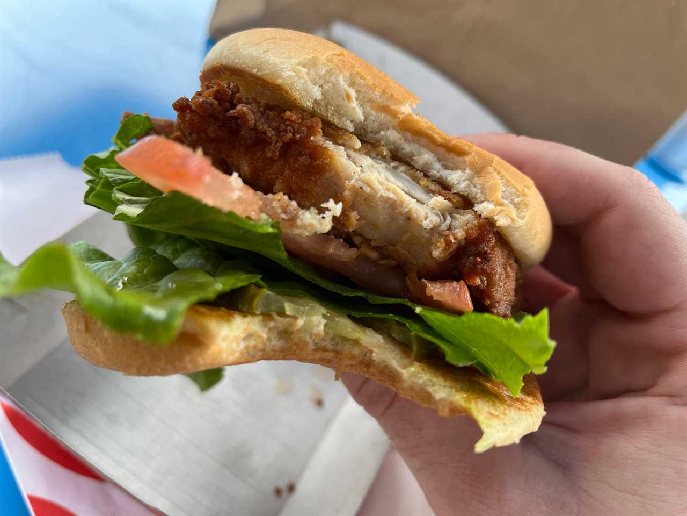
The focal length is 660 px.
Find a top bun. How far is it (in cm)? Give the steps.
Pixel: (382, 122)
Edges: (233, 34), (549, 224)
Apparent size = √((549 − 233)² + (224 − 34)²) = 369 px
Real size ≈ 8.7 cm
Distance from the camera = focal length × real size / apparent size = 660 × 8.7 / 369 = 15.6 cm
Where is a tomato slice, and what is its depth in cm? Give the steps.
Pixel: (189, 174)
Edges: (127, 149), (260, 205)
Apparent size = √((260 − 127)² + (205 − 149)²) = 144 px
Real size ≈ 3.0 cm
Distance from the camera = focal length × real size / apparent size = 660 × 3.0 / 144 = 13.8 cm
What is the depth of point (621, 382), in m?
0.20
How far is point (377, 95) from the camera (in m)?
0.15
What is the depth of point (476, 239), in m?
0.16
